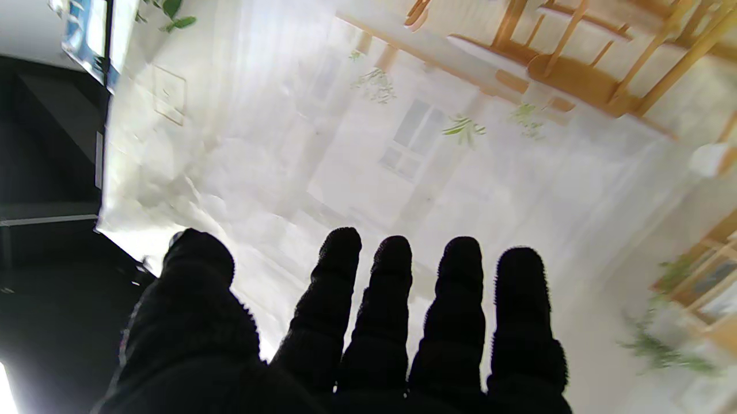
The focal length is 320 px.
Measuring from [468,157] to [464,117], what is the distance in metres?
0.079

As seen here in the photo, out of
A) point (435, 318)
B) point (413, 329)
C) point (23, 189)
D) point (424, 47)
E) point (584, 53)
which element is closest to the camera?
point (435, 318)

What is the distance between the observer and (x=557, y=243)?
1.928 ft

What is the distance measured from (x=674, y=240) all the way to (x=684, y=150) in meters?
0.150

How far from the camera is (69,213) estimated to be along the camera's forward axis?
113.26 inches

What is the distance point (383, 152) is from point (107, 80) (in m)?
0.805

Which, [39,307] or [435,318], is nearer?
[435,318]

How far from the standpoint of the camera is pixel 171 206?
3.014ft

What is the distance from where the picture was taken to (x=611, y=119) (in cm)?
53.3

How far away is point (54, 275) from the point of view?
288.0 cm

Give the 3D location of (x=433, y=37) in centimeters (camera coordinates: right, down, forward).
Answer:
(14.1, -35.8, 61.5)

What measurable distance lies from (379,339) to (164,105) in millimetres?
962

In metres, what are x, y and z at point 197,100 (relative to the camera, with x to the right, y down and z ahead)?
(-0.417, -0.304, 0.794)

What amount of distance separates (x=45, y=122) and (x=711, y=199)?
4926mm

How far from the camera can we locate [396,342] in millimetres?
107

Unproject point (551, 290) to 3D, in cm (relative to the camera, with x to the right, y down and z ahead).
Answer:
(36.4, 13.4, 59.9)

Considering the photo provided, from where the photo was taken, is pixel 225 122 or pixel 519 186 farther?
pixel 225 122

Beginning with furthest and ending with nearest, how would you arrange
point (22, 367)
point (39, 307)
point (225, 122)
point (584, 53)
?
1. point (39, 307)
2. point (22, 367)
3. point (225, 122)
4. point (584, 53)

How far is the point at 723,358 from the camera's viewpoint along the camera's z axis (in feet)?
1.723

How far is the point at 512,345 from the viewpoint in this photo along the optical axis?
3.70 inches

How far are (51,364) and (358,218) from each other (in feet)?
10.289

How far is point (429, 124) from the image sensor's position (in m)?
0.635
